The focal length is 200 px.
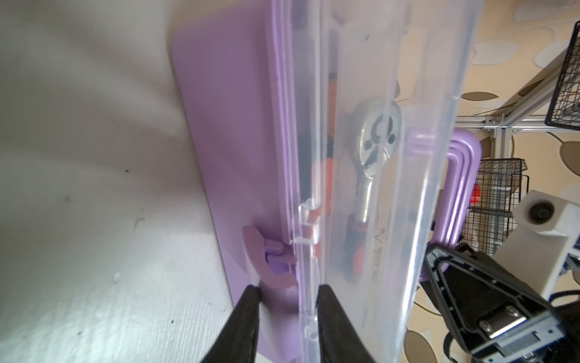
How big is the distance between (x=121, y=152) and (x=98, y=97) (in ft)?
0.072

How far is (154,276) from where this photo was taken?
11.3 centimetres

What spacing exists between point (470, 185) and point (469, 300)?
8.9cm

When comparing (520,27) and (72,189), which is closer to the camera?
(72,189)

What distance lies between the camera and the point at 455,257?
156mm

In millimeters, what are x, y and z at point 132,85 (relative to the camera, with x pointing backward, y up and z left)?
(-93, 41, 72)

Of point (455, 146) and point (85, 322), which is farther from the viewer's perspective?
point (455, 146)

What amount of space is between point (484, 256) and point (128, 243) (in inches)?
11.53

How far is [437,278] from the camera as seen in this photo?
0.543ft

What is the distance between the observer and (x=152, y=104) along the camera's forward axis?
0.333 feet

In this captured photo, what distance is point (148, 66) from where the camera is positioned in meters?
0.098

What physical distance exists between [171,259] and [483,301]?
0.748ft

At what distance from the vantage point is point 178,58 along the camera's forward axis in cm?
10.3

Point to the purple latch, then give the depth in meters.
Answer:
[266, 261], 0.102 meters

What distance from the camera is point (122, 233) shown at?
0.096 m

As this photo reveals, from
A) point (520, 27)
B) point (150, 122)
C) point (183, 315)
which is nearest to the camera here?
point (150, 122)

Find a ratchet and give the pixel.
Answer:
(378, 135)

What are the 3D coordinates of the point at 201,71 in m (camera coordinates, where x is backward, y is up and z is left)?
(-0.098, 0.050, 0.043)

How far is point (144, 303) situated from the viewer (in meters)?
0.109
